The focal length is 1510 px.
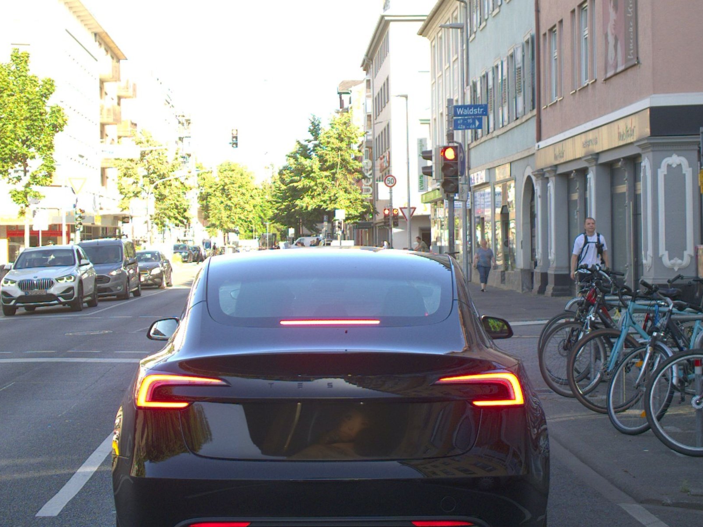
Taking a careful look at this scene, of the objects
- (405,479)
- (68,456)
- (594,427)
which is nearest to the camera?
(405,479)

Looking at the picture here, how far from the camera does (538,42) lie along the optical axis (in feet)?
138

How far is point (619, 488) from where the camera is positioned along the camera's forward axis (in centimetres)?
931

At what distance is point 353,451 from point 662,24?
75.8 feet

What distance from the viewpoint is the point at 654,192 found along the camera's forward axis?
27.8 m

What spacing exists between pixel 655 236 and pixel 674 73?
407 cm

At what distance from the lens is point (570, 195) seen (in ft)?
123

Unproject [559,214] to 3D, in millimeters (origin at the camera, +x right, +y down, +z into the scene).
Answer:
(5384, -1249, 39102)

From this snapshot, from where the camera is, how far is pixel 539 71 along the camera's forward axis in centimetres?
4207

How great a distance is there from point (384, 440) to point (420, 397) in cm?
23

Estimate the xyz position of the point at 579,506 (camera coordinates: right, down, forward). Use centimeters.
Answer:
(126, 134, 837)

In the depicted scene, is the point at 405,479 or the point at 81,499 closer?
the point at 405,479

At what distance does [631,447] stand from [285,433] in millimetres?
5530

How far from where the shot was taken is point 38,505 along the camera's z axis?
867 centimetres

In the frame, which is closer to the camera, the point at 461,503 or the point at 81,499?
the point at 461,503

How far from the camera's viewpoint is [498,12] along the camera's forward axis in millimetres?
50970

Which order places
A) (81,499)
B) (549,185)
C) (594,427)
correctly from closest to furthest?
(81,499), (594,427), (549,185)

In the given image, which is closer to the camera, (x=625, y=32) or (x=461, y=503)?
(x=461, y=503)

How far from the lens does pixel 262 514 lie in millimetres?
5713

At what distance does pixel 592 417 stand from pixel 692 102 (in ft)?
51.5

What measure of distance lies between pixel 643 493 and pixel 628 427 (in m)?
2.44

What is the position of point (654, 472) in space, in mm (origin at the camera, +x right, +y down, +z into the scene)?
(1948, 1336, 9736)

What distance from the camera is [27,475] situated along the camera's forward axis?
9.65 m
